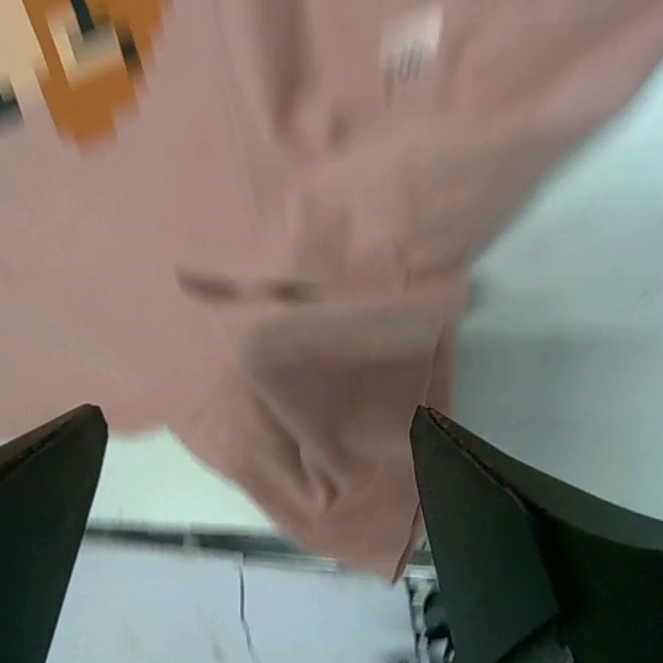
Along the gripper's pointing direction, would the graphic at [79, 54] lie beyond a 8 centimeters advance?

yes

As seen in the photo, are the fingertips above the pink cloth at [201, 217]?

No.

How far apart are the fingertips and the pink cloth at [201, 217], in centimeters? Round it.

I estimate 12 centimeters.

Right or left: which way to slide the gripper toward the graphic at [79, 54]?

Should be left.

